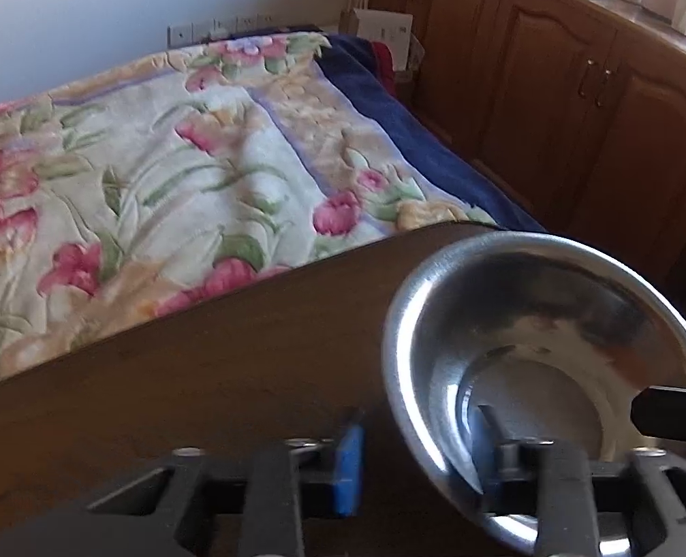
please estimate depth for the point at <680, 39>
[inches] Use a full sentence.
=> Along the camera's viewing axis, the point at <680, 39> is 34.5 in out.
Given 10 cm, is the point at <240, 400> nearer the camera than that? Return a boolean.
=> False
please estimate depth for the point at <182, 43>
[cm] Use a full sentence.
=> In this image, the depth of the point at <182, 43> is roughly 163.7 cm.
